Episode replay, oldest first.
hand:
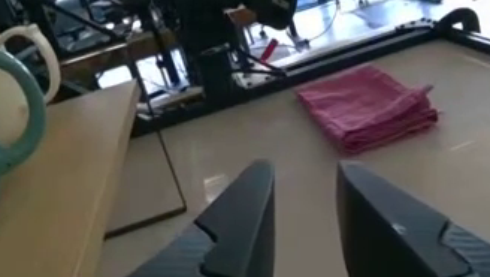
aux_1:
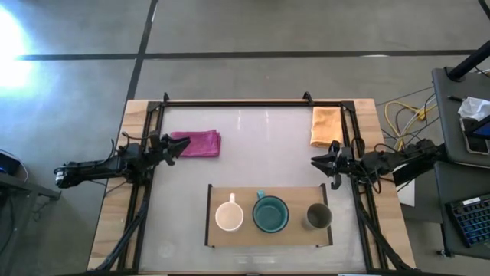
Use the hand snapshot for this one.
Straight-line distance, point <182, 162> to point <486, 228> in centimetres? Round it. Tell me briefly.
approx 38 cm
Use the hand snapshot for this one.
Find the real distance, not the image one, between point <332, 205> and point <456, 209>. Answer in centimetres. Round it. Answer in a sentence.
That's roughly 11 cm.
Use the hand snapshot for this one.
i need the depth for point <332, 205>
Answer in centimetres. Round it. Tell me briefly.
45 cm, roughly.
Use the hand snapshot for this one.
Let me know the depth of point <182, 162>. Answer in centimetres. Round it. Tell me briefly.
63 cm or so.
